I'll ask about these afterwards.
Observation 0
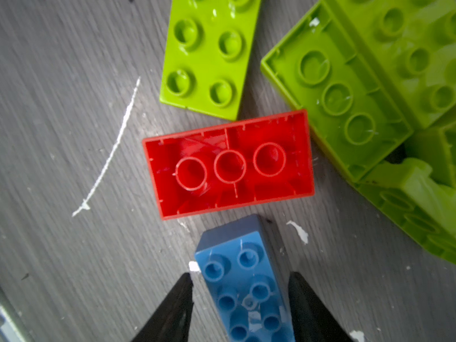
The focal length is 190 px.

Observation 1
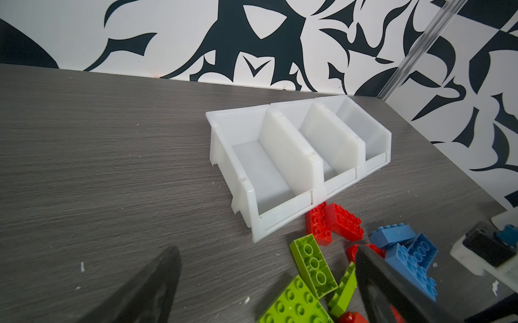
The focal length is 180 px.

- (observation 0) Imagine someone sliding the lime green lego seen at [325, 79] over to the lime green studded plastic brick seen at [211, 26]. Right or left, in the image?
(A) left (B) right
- (A)
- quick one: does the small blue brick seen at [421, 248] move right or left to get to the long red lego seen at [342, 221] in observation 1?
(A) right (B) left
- (B)
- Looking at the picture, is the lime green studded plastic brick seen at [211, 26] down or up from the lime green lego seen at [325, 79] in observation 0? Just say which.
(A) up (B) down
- (A)
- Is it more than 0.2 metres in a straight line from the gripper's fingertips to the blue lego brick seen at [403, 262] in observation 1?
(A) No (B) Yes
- (B)
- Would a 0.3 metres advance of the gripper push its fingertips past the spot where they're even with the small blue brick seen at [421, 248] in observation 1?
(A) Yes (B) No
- (A)
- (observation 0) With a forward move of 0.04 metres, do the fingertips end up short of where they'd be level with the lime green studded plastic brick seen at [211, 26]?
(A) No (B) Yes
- (A)
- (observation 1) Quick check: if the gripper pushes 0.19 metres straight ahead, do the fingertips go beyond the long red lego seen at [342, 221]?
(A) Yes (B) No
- (A)
